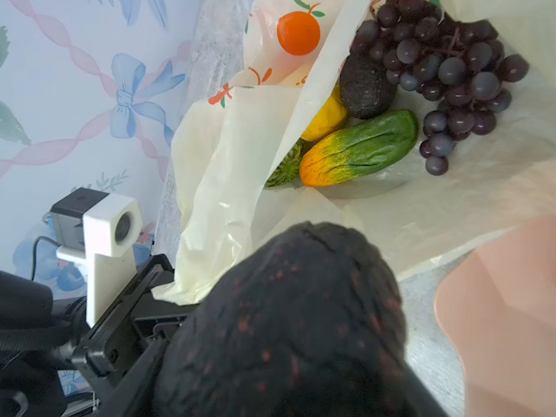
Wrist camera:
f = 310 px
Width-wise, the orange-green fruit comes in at 47 millimeters.
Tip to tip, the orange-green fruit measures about 120 millimeters.
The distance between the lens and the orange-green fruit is 296 millimeters.
